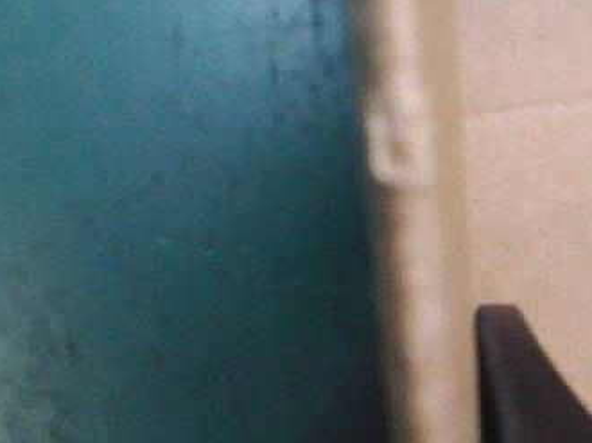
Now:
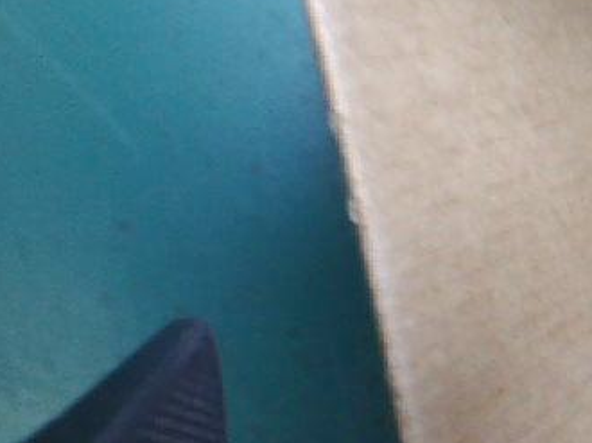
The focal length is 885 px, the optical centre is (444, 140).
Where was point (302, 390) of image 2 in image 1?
[197, 305]
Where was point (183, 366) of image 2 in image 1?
on the gripper
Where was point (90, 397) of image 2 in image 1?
on the gripper
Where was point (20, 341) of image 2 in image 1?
out of view
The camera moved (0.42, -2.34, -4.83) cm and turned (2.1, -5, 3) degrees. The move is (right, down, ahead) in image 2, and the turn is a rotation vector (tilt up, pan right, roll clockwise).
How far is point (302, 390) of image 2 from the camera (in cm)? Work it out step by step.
Same point in image 1: (197, 305)
Lens distortion: small
Without the rotation = (197, 305) rotated by (-2.1, 5, -3) degrees = (287, 346)
Parallax in y = 346 − 390 = -44 px
Pixels from centre = 346 − 140 = 206 px
Depth = (focal length × move down − pixels from centre × move ahead) / parallax = (885 × (-2.34) − 206 × (-4.83)) / (-44) = (-2070.9 − (-994.98)) / (-44) = -1075.92 / (-44) = 24.5 cm
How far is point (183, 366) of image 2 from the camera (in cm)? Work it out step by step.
Same point in image 1: it moves with the camera, so can't triangulate
Estimated depth ≈ 10.2 cm
